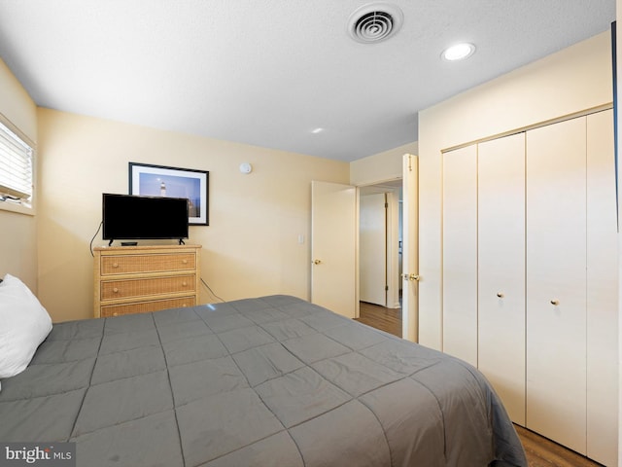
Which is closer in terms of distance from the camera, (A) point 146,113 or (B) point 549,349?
(B) point 549,349

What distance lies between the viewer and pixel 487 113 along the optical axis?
78.5 inches

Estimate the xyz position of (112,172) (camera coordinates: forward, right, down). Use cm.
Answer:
(271, -201, -62)

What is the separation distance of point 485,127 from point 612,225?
978 millimetres

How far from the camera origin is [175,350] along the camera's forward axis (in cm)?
128

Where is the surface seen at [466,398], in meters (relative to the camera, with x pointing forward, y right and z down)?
(1.05, 0.61, 0.64)

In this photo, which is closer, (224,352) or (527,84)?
(224,352)

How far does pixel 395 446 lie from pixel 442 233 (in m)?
1.84

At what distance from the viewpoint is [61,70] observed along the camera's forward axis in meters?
1.86

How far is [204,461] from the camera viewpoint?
25.8 inches

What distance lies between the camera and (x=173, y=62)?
1777 mm

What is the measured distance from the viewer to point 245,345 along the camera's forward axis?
4.42 feet

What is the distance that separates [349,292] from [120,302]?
115 inches

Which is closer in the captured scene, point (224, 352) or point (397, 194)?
point (224, 352)

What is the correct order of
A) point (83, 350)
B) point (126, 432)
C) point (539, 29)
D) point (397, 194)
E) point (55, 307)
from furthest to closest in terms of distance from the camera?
1. point (397, 194)
2. point (55, 307)
3. point (539, 29)
4. point (83, 350)
5. point (126, 432)

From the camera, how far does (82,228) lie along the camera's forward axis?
2592 mm

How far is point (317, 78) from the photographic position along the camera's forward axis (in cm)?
196

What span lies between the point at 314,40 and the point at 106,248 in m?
2.31

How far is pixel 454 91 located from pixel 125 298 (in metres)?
3.29

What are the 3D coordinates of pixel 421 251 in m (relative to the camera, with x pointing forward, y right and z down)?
(2.44, 1.01, 0.16)

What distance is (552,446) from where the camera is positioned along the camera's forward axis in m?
1.67

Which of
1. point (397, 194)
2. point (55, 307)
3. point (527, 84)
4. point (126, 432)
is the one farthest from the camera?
point (397, 194)

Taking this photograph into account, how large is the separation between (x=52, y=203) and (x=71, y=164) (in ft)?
1.31
